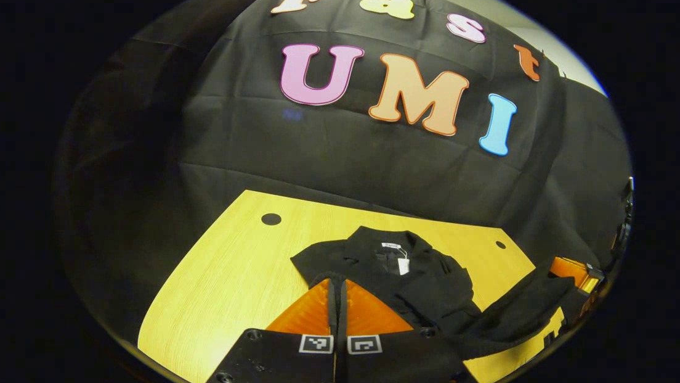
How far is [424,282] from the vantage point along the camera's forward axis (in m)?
0.32

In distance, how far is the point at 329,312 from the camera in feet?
0.31

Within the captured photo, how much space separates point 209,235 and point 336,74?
2.178 feet

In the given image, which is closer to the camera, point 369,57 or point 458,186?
point 369,57

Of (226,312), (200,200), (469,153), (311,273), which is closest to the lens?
(226,312)

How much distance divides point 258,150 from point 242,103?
0.731 feet

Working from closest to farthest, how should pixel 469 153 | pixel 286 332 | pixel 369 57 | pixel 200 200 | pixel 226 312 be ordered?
pixel 286 332
pixel 226 312
pixel 369 57
pixel 469 153
pixel 200 200

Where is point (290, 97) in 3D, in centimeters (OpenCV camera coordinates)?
(-17.5, -37.9, 60.6)

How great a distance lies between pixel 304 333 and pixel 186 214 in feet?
3.09

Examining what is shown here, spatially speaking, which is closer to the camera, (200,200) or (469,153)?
(469,153)

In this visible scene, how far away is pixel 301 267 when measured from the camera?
33.8 centimetres

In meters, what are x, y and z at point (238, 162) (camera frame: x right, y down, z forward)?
(-0.403, -0.133, 0.692)

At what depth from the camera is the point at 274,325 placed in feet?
0.25

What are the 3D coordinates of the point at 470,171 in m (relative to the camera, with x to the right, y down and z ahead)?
(0.498, -0.092, 0.625)

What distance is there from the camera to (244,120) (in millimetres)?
635

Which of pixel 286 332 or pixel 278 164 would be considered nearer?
pixel 286 332

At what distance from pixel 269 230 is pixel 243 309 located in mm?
240

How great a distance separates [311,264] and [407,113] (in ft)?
1.93

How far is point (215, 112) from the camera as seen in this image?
607mm

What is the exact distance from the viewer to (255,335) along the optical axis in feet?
0.20

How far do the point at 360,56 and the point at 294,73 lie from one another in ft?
0.79

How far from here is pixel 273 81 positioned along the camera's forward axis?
0.58 m

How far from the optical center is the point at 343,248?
1.348ft
